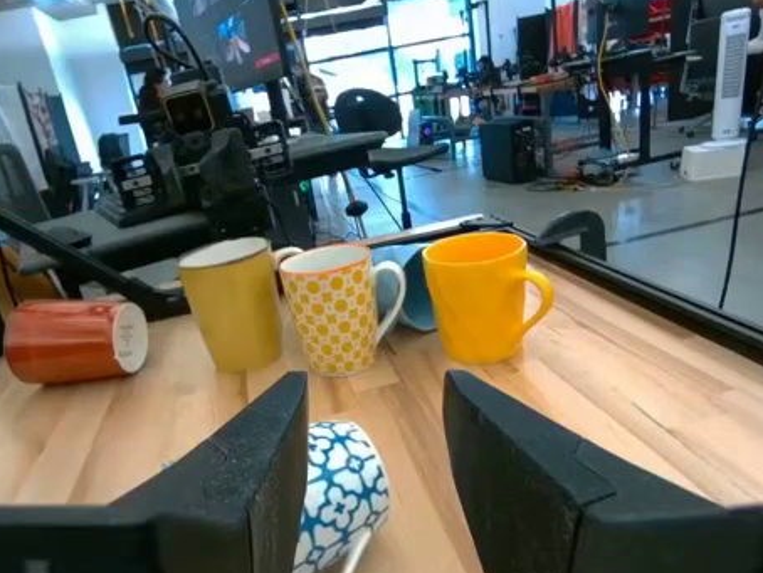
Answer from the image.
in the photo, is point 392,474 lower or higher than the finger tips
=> Lower
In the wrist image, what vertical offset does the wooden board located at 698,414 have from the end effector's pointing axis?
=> Down 146 mm
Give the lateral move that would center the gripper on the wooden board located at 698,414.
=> Right 238 mm
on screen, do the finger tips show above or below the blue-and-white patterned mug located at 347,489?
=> Above
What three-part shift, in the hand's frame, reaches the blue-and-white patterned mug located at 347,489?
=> Left 3 mm / down 133 mm / forward 129 mm
